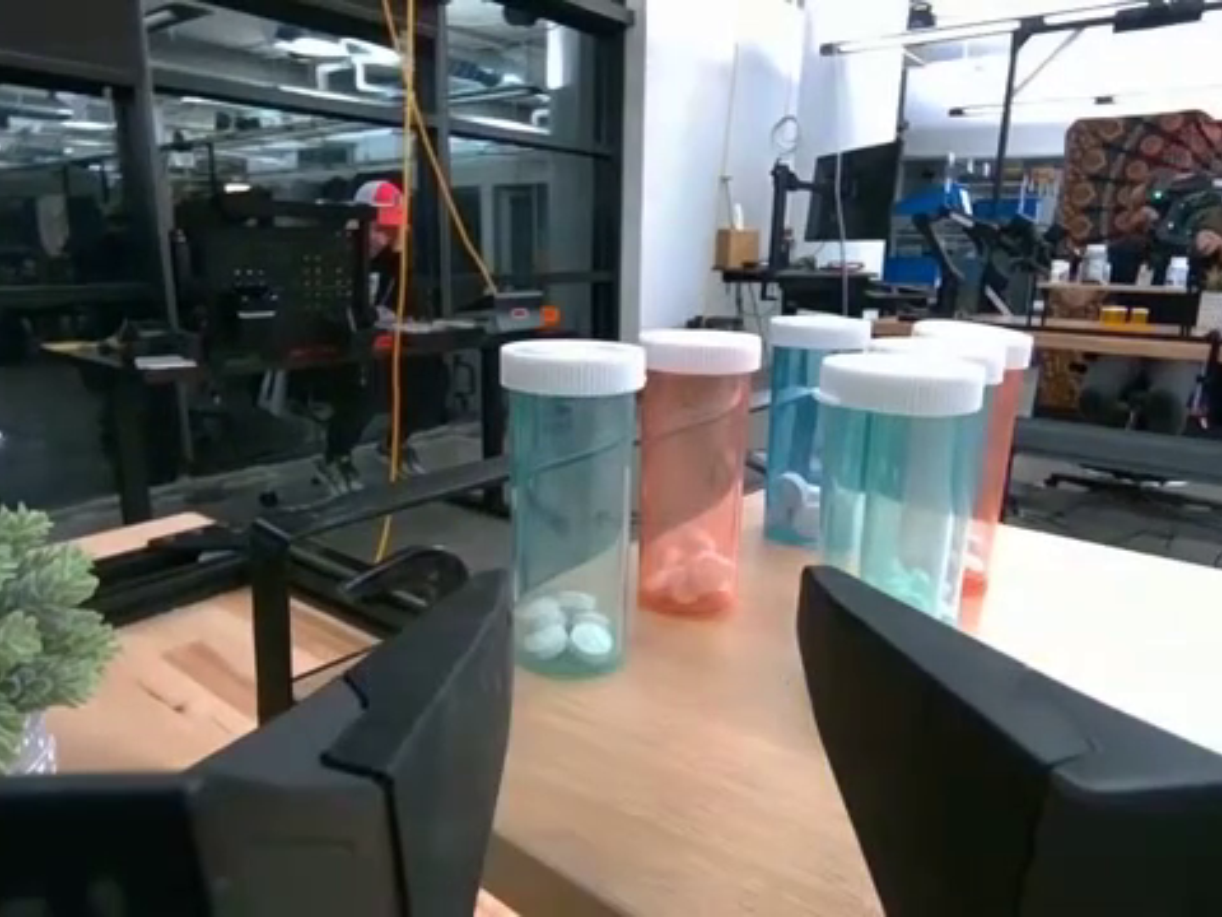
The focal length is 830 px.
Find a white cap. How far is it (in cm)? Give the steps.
Pixel: (551, 368)
Opposite edges: (502, 368), (645, 368)
Span in the image = 645 - 502 = 143 px
Real span ~ 2.6 cm
Depth = focal length * real span / span in the image = 830 * 2.6 / 143 = 15.1 cm
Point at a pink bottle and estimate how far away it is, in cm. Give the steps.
Pixel: (703, 360)
Opposite edges: (697, 615), (701, 332)
Span in the image = sqrt((701 - 697)**2 + (615 - 332)**2) = 283 px
Real span ~ 6.3 cm
Depth = focal length * real span / span in the image = 830 * 6.3 / 283 = 18.5 cm
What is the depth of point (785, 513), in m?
0.227
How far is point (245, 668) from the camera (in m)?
0.450
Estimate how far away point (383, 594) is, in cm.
50.4
